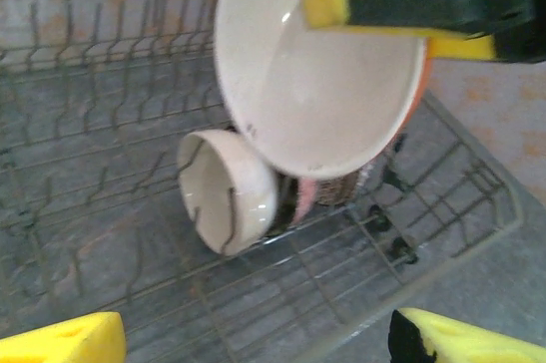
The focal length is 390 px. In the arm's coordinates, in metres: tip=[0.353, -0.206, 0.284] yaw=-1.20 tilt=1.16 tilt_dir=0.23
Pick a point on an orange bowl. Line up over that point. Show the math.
Orange bowl: at (315, 86)
Where the gripper would land: below the image
Offset right in the image: about 0.041 m
Offset up in the image: about 0.139 m
Image right, in the arm's axes = (cos(yaw), sin(yaw)) = (cos(-1.20), sin(-1.20)) = (0.362, -0.932)
Image up, in the arm's axes = (-sin(yaw), cos(yaw)) = (0.932, 0.362)
Move = offset right * image right + offset up * image up = 0.041 * (0.362, -0.932) + 0.139 * (0.932, 0.362) = (0.144, 0.012) m
Goal = tip + move = (0.353, -0.206) + (0.144, 0.012) = (0.497, -0.194) m
Length of the move = sqrt(0.144^2 + 0.012^2) = 0.144 m
Lined up already (within 0.02 m)? 0.144 >= 0.02, so no
